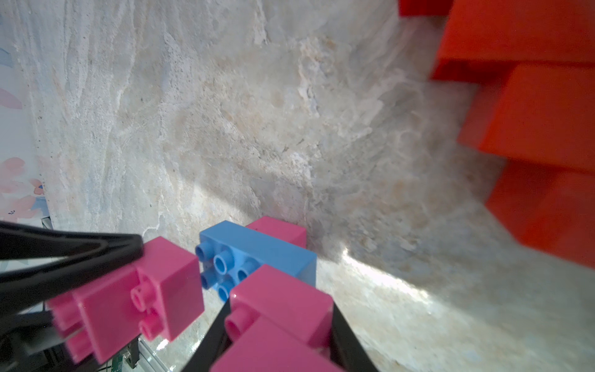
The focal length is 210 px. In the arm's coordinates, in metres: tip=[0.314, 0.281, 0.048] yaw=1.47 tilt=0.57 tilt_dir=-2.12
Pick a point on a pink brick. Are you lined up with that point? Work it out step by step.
Pink brick: at (138, 296)
Spot straight below the gripper: (315, 264)
Gap right in the picture ≈ -0.045 m
Gap up in the picture ≈ 0.012 m (as if seen from straight overhead; perspective puts the point's pixel below the landing spot)
Picture right, in the arm's axes = (cos(yaw), sin(yaw)) = (cos(1.47), sin(1.47)) = (0.101, 0.995)
Picture up, in the arm's axes = (-sin(yaw), cos(yaw)) = (-0.995, 0.101)
Move = gap right × picture right + gap up × picture up = -0.045 × (0.101, 0.995) + 0.012 × (-0.995, 0.101) = (-0.016, -0.044) m
Target = tip + move = (0.314, 0.281) + (-0.016, -0.044) = (0.298, 0.237) m
Length of the move = √((-0.016)² + (-0.044)²) = 0.047 m
Lined up (within 0.02 m)? 0.047 ≥ 0.02, so no
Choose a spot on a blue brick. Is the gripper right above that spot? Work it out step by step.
Blue brick: at (267, 251)
Spot straight below the gripper: (315, 264)
Gap right in the picture ≈ -0.011 m
Gap up in the picture ≈ 0.021 m
Picture right, in the arm's axes = (cos(yaw), sin(yaw)) = (cos(1.47), sin(1.47)) = (0.101, 0.995)
Picture up, in the arm's axes = (-sin(yaw), cos(yaw)) = (-0.995, 0.101)
Move = gap right × picture right + gap up × picture up = -0.011 × (0.101, 0.995) + 0.021 × (-0.995, 0.101) = (-0.022, -0.009) m
Target = tip + move = (0.314, 0.281) + (-0.022, -0.009) = (0.292, 0.272) m
Length of the move = √((-0.022)² + (-0.009)²) = 0.024 m
Lined up (within 0.02 m)? 0.024 ≥ 0.02, so no
